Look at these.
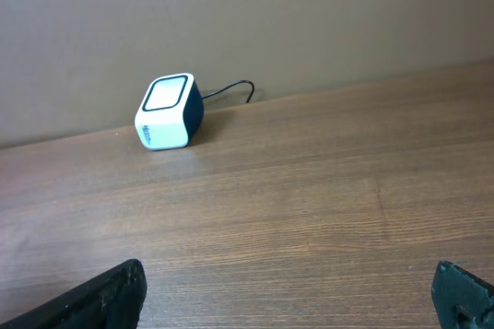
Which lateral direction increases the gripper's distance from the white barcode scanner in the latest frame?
Right.
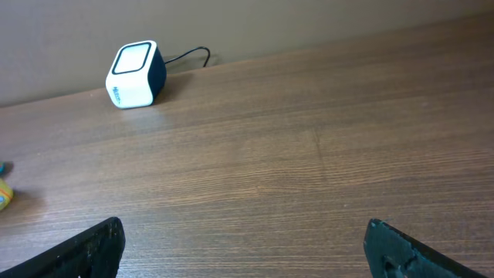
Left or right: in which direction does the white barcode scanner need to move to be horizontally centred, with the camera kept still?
Right.
